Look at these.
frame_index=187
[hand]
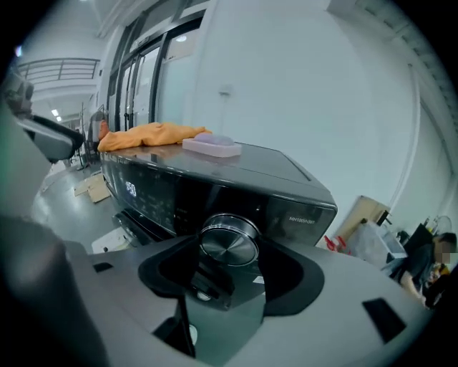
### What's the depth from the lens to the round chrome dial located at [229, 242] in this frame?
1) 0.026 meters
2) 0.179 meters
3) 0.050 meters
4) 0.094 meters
4

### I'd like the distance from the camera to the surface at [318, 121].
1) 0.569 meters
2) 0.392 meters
1

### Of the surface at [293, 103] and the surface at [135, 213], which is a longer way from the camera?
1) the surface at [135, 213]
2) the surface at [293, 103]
2

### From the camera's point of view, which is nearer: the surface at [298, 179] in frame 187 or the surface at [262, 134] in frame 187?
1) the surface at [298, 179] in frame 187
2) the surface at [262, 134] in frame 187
1

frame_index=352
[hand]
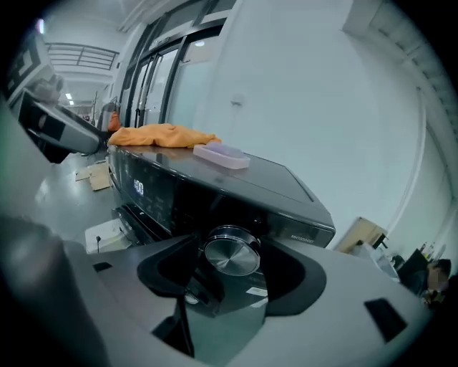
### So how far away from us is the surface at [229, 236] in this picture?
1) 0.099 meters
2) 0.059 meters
1

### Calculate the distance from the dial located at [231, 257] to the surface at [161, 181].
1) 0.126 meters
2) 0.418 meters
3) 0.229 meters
1

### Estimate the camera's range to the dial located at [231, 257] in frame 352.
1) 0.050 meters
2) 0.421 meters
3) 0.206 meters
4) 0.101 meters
4

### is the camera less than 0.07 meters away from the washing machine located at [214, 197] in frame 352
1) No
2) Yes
1

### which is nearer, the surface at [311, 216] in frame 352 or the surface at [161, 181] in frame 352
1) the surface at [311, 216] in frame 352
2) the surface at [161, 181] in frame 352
1

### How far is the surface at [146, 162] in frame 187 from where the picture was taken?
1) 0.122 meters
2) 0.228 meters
1

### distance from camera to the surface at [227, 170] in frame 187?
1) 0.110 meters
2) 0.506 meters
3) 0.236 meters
1

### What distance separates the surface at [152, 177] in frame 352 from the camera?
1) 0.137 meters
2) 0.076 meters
1

